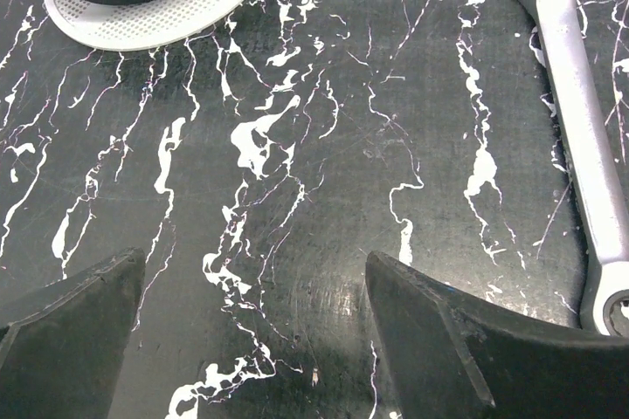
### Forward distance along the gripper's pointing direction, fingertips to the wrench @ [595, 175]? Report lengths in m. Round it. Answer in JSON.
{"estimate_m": 0.05}

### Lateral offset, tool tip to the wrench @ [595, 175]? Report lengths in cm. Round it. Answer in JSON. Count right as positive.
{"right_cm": 16}

